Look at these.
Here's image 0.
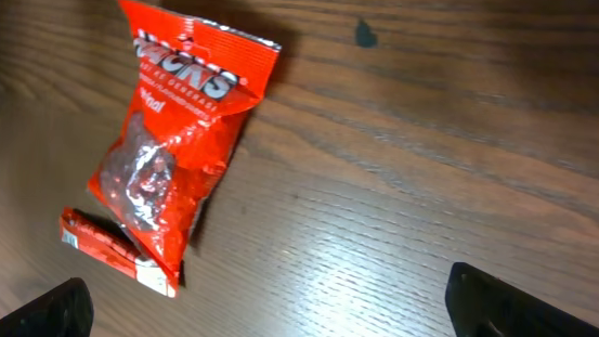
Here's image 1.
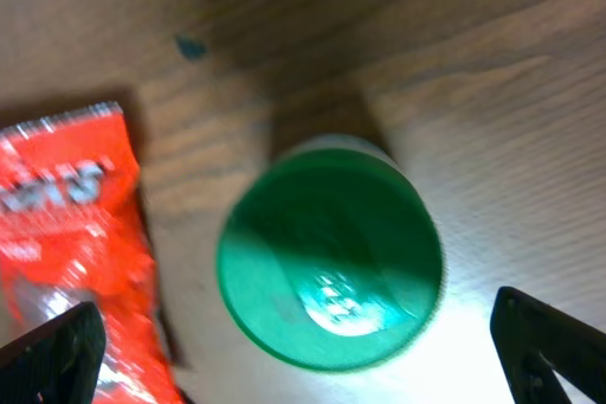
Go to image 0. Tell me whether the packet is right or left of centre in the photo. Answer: left
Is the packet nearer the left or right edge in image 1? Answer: left
